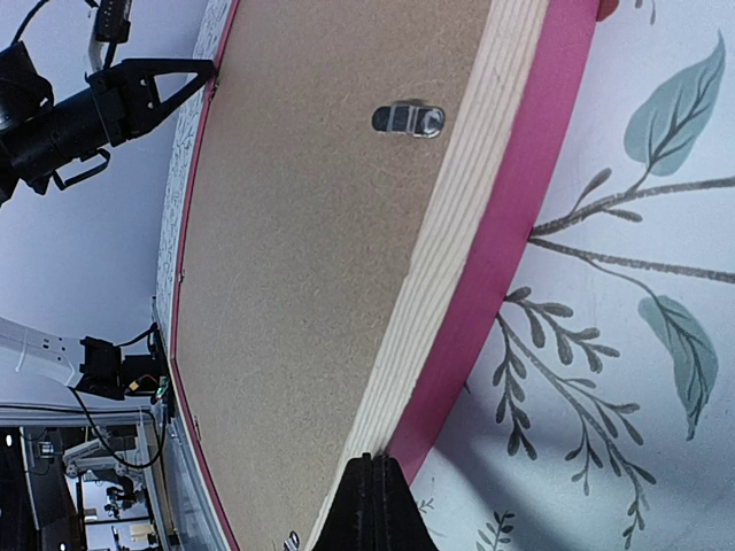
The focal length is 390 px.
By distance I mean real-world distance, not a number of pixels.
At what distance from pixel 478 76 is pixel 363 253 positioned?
59mm

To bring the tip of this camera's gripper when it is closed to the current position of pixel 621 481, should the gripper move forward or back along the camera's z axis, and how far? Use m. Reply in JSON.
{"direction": "back", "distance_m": 0.034}

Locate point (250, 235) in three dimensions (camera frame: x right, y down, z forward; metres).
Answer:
(-0.060, -0.019, 0.192)

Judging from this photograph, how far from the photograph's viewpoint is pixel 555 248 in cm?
7.6

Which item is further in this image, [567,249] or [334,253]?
[334,253]

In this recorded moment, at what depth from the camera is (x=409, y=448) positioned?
0.096 m

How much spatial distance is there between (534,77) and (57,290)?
855 millimetres

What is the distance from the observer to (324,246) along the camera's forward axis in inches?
5.18

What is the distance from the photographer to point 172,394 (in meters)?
0.499

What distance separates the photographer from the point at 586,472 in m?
0.067

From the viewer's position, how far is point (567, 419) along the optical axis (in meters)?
0.072

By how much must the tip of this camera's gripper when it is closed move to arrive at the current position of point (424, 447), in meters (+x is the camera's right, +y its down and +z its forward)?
(0.014, -0.005, 0.007)

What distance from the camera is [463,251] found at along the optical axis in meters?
0.077

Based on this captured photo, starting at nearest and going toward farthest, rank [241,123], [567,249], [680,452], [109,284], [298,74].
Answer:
[680,452] < [567,249] < [298,74] < [241,123] < [109,284]

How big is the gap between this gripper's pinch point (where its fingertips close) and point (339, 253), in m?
0.067

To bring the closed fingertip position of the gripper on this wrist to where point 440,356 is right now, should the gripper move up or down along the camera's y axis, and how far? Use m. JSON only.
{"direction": "up", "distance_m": 0.034}

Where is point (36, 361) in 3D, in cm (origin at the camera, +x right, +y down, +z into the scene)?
(-47.6, 12.4, 40.9)

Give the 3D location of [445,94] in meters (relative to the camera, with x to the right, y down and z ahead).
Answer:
(0.019, -0.045, 0.090)

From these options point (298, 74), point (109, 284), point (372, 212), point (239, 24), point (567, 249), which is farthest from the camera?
point (109, 284)

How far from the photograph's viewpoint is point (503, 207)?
0.074 metres

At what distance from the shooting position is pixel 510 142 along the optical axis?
69mm

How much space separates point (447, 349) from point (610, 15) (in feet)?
0.277

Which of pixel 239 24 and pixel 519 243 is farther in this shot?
pixel 239 24

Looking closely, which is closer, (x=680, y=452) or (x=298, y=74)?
(x=680, y=452)

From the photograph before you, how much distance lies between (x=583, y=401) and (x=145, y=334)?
0.631m

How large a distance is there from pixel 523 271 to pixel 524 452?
0.042 m

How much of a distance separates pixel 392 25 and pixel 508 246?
0.271 feet
